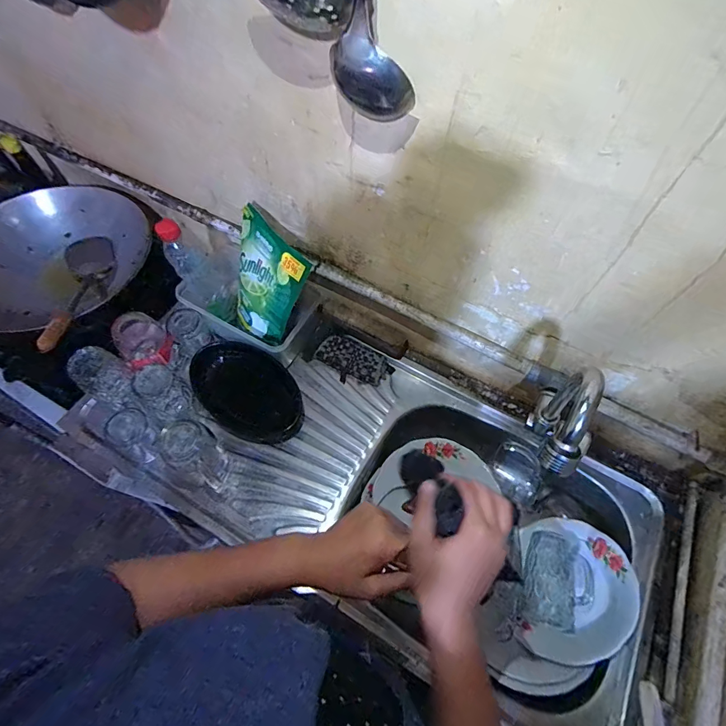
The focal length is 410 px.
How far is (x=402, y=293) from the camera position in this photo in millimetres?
671

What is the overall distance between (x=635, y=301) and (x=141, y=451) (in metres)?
0.737

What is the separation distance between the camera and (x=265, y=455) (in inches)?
27.81

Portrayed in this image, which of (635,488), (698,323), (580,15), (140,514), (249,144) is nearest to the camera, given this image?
(580,15)

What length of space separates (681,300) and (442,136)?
315mm

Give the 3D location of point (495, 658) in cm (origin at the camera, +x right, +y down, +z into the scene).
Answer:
(19.2, 42.6, 59.5)

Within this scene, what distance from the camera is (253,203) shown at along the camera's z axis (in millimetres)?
692

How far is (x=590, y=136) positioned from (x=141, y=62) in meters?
0.618

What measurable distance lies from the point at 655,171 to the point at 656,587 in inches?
22.94

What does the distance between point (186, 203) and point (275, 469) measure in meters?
0.529

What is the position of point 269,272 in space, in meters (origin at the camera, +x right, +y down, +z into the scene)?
(-0.152, -0.147, 0.672)

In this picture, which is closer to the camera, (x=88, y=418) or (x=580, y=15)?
(x=580, y=15)

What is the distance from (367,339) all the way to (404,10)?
50.6cm

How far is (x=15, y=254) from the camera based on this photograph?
877mm

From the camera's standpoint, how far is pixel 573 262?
0.479 metres

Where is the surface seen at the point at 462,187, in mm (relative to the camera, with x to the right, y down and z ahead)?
(116, -204, 480)

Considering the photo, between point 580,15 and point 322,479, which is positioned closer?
point 580,15

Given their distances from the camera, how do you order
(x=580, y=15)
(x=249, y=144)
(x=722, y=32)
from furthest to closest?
(x=249, y=144), (x=580, y=15), (x=722, y=32)

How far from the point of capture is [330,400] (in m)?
0.758

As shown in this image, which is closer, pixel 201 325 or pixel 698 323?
pixel 698 323

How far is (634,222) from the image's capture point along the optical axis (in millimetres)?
408

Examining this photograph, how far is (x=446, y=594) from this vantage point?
1.137ft

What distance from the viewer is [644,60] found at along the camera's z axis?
315 millimetres
